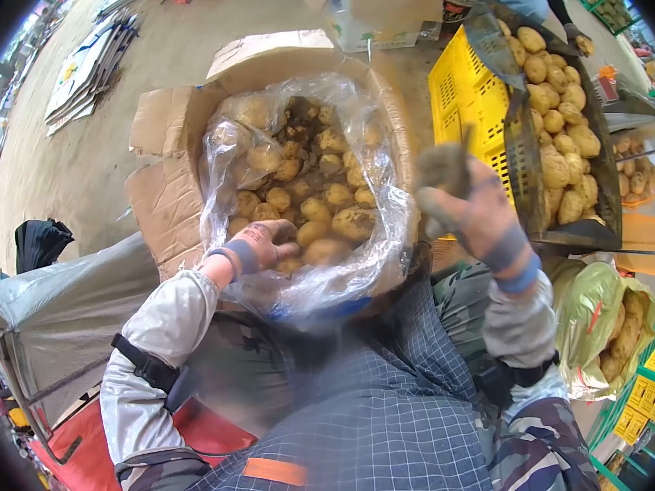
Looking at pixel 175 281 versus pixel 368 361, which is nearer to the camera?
pixel 175 281

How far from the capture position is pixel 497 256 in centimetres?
17.5

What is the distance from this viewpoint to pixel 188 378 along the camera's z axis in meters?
0.26

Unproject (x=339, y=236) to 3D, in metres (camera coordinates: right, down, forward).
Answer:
(0.027, -0.021, 0.576)

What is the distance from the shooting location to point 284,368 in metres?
0.38

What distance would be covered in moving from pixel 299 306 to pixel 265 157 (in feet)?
1.02

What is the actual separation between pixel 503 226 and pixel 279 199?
0.46 meters

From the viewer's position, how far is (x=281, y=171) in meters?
0.54

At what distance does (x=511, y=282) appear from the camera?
0.18m

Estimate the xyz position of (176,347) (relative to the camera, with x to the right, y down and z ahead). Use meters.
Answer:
(-0.183, 0.121, 0.245)

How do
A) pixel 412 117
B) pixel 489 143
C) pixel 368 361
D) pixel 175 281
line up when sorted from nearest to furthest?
1. pixel 175 281
2. pixel 368 361
3. pixel 489 143
4. pixel 412 117

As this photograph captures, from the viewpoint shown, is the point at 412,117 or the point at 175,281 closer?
the point at 175,281

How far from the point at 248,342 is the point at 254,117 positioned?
43.3 centimetres

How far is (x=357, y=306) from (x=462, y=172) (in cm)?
28.5

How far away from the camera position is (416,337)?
0.42 meters

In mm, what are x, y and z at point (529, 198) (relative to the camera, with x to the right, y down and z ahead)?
(332, -80, 314)

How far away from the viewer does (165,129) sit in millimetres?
400

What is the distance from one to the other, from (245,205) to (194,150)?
7.02 inches

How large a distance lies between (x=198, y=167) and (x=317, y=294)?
14.81 inches

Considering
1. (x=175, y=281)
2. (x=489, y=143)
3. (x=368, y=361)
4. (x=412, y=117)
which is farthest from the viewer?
(x=412, y=117)

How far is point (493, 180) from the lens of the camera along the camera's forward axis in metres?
0.18

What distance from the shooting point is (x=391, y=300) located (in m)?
0.64

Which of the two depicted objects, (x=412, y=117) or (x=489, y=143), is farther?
(x=412, y=117)
